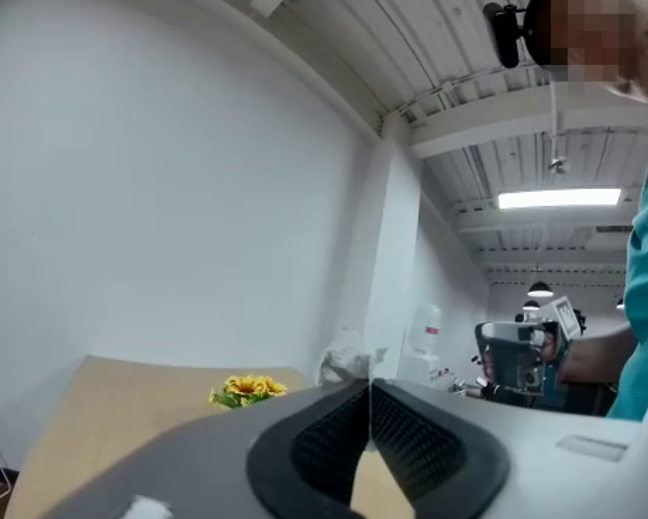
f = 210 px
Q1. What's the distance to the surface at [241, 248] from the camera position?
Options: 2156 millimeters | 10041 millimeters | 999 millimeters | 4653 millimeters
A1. 999 millimeters

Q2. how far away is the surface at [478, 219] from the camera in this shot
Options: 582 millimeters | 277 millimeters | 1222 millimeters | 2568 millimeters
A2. 2568 millimeters

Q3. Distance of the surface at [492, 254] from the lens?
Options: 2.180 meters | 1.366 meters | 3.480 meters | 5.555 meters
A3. 3.480 meters

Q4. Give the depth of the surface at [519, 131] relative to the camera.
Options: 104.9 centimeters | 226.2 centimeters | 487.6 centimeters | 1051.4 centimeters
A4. 104.9 centimeters

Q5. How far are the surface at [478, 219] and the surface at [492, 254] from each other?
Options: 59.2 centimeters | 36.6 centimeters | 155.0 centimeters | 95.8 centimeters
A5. 155.0 centimeters

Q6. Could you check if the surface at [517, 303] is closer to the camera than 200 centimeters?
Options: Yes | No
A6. No

